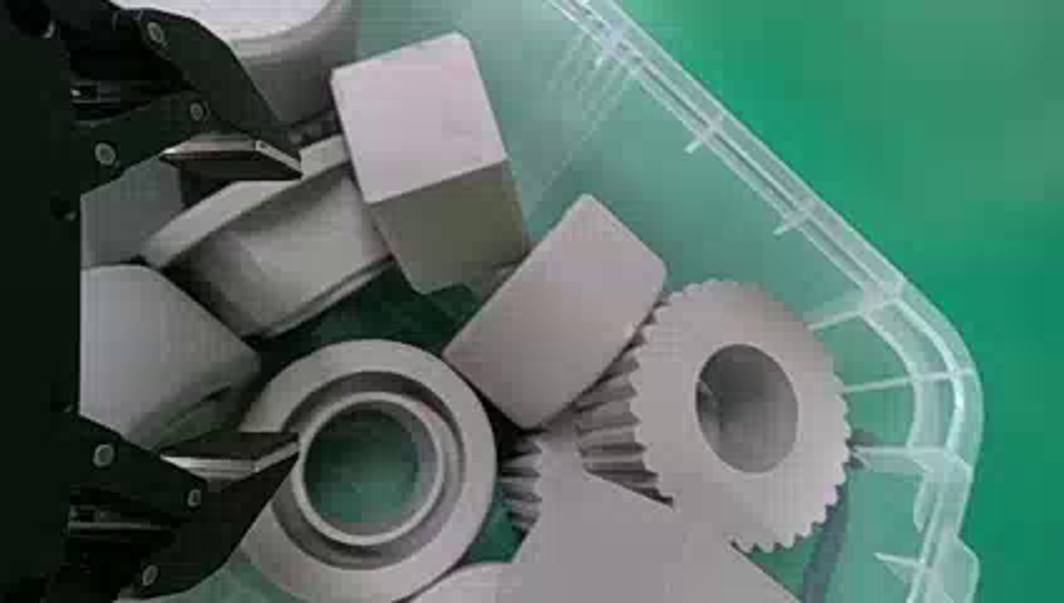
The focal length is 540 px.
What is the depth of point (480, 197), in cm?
18.8
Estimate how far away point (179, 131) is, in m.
0.11
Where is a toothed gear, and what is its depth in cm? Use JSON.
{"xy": [721, 335], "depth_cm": 21.5}
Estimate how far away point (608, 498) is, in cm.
17.2
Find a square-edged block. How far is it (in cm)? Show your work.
Location: (430, 159)
Edge pixels: (394, 51), (469, 280)
Apparent span = sqrt((469 - 394)^2 + (280 - 51)^2) = 241 px
Physical span: about 8.6 cm
Distance from the camera = focal length * physical span / apparent span = 540 * 8.6 / 241 = 19.3 cm
